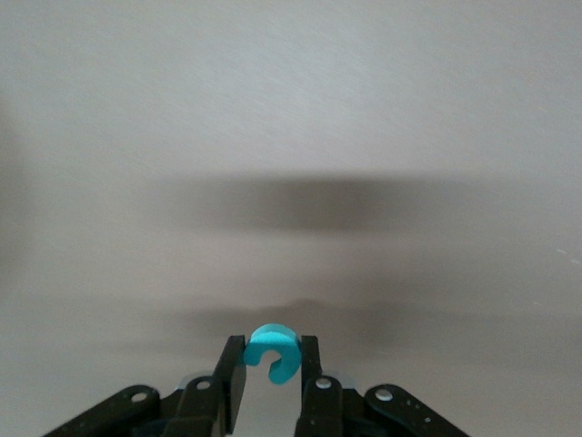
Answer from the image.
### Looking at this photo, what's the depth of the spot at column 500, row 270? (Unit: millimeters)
Somewhere near 194 mm.

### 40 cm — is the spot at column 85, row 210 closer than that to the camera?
yes

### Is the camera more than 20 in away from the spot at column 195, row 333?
no

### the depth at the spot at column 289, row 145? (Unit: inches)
Its depth is about 7.3 in.

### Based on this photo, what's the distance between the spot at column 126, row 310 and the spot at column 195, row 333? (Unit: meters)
Around 0.044 m, point to point.

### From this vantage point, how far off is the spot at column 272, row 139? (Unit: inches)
I'd estimate 7.3 in.

